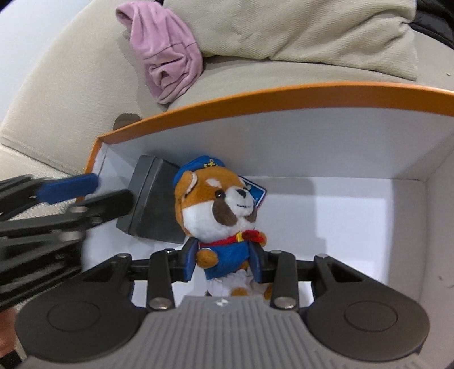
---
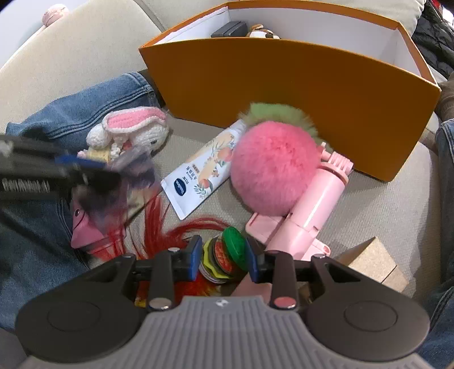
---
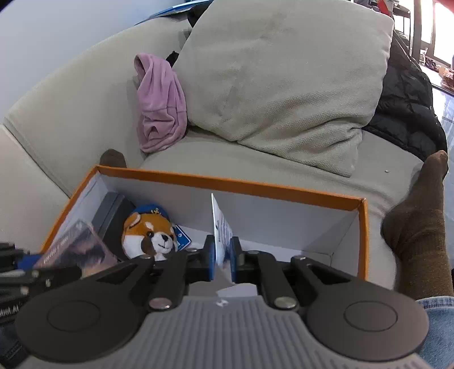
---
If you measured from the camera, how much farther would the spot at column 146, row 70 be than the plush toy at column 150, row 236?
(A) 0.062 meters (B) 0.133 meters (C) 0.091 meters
B
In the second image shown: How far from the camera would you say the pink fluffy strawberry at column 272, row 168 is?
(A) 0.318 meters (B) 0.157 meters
B
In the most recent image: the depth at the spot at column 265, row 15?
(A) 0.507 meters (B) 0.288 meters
B
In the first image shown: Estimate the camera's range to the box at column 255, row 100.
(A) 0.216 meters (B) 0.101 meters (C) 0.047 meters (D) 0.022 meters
B
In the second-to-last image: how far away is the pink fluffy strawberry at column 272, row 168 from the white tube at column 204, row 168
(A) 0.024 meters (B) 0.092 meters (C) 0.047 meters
B
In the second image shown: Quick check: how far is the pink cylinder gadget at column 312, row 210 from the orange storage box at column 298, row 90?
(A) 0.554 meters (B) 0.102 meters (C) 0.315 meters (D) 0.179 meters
B
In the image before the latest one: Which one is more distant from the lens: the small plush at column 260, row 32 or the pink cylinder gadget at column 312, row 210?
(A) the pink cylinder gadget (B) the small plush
B
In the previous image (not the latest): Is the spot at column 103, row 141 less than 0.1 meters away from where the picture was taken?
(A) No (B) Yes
A
